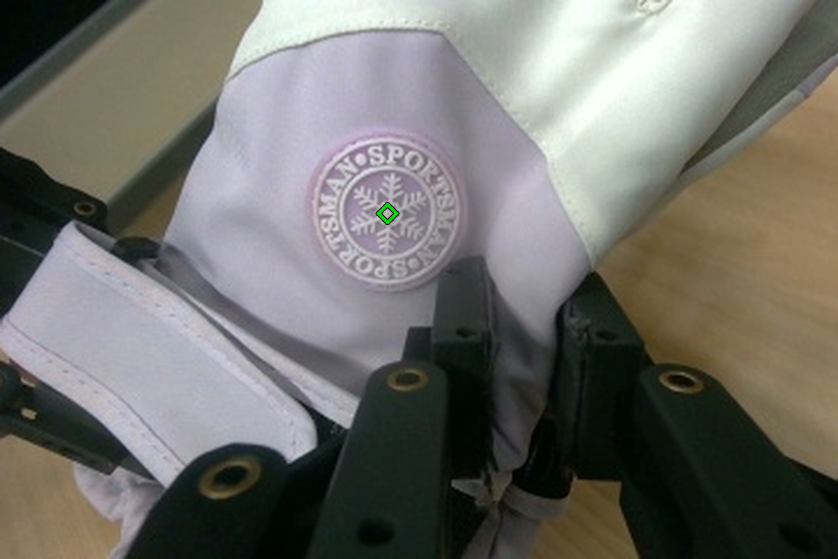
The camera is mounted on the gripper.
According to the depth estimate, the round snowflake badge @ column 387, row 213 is 3.7 inches from the camera.
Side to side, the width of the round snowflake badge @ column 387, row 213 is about 1.1 inches.
